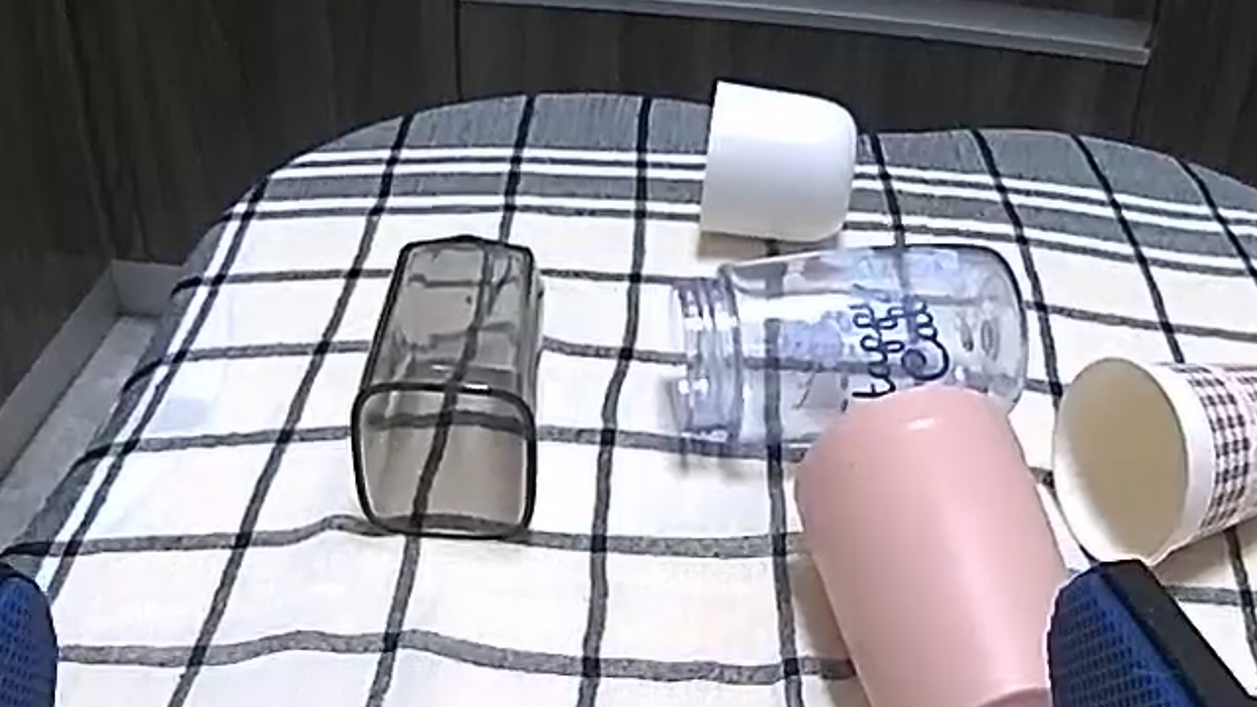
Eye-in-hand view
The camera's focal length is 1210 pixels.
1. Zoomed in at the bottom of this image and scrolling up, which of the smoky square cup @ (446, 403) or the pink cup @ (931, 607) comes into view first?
The pink cup
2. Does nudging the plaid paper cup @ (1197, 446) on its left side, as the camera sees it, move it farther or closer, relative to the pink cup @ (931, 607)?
Farther
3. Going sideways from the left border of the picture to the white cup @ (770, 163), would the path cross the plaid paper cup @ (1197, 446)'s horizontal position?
No
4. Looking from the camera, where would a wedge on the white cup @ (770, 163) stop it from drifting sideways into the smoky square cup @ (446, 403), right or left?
Left
